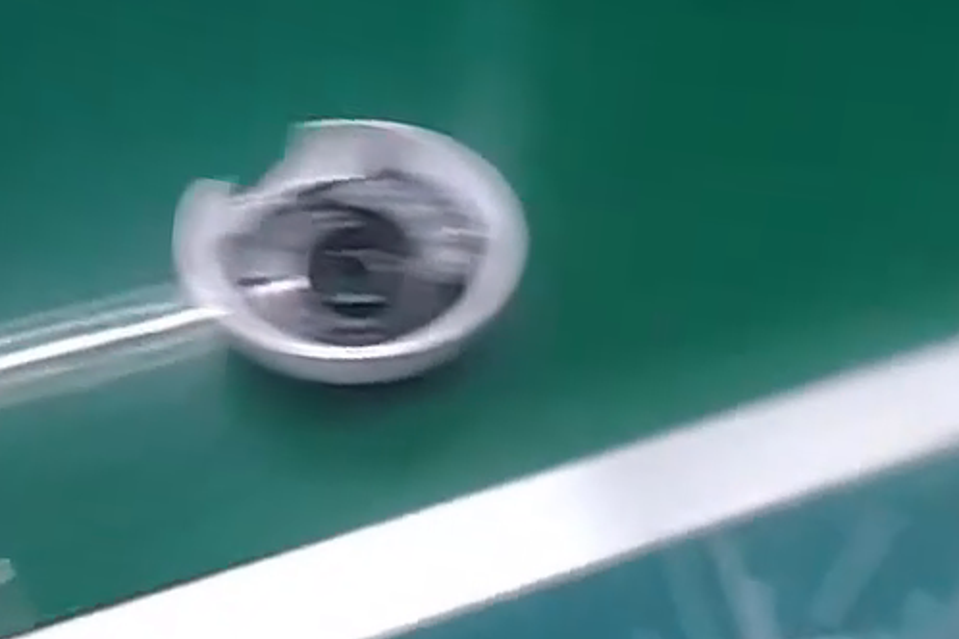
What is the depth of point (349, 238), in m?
0.456
